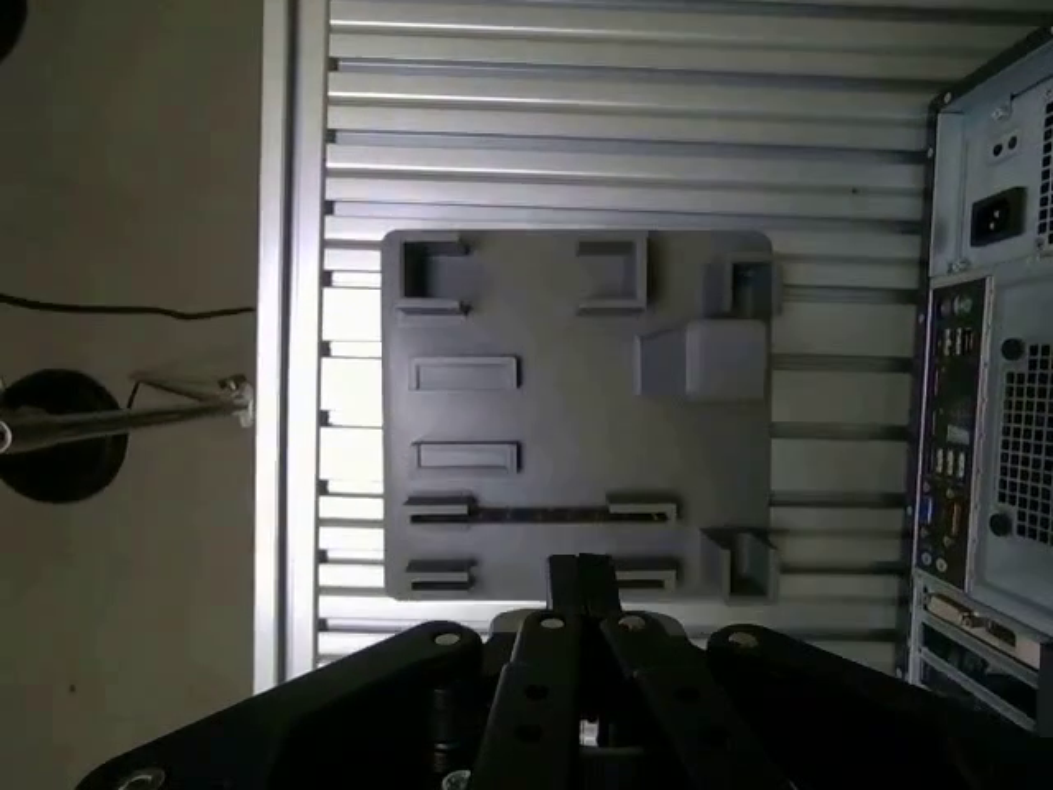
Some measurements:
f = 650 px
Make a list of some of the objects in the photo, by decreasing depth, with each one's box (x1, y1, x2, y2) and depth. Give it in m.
- black round stand base: [0, 369, 128, 504]; 1.112 m
- metal pole: [0, 397, 247, 454]; 0.455 m
- thin dark strip: [780, 561, 910, 576]; 0.372 m
- thin dark strip: [768, 490, 907, 510]; 0.371 m
- thin dark strip: [770, 423, 910, 441]; 0.369 m
- thin dark strip: [772, 354, 913, 374]; 0.368 m
- thin dark strip: [783, 286, 920, 304]; 0.366 m
- gray plastic block: [397, 234, 474, 318]; 0.358 m
- gray plastic block: [578, 234, 648, 316]; 0.357 m
- gray plastic block: [704, 528, 780, 602]; 0.356 m
- gray plastic block: [410, 356, 518, 392]; 0.354 m
- gray plastic block: [415, 441, 520, 476]; 0.353 m
- gray plastic block: [403, 494, 475, 520]; 0.347 m
- gray plastic block: [607, 494, 680, 523]; 0.345 m
- gray plastic block: [701, 255, 782, 319]; 0.345 m
- gray plastic block: [614, 556, 680, 592]; 0.344 m
- gray plastic block: [406, 560, 474, 594]; 0.344 m
- gray plastic block: [635, 319, 768, 402]; 0.225 m

